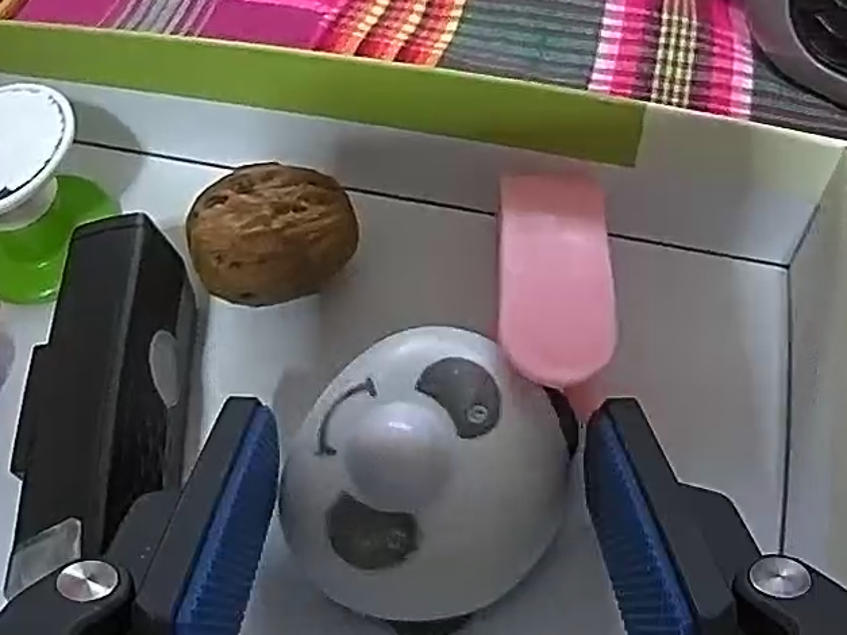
The real width of the walnut at <276, 234> is roughly 2.9 centimeters.
From the camera's viewpoint, the closer of the walnut at <276, 234> and the panda-faced gadget is the panda-faced gadget.
